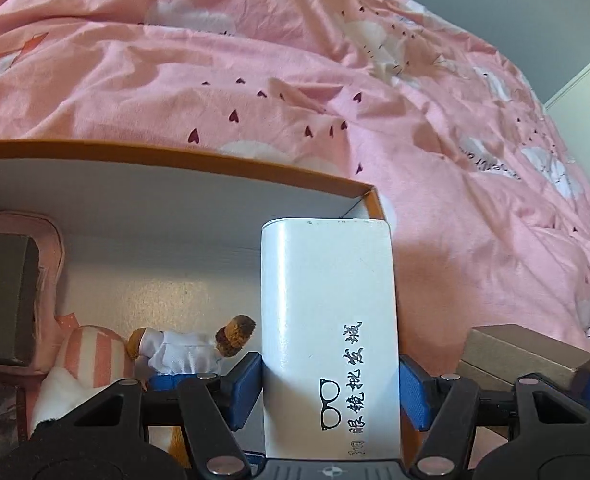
> What's the distance from my viewpoint to the plush toys at pixel (177, 346)? (in millimetres)
Around 195 millimetres
> Of point (141, 462) and point (301, 107), which is a longer way from the camera?
Point (301, 107)
> Is point (393, 223) farther from the camera than point (530, 35), or is it the other way around?
Point (530, 35)
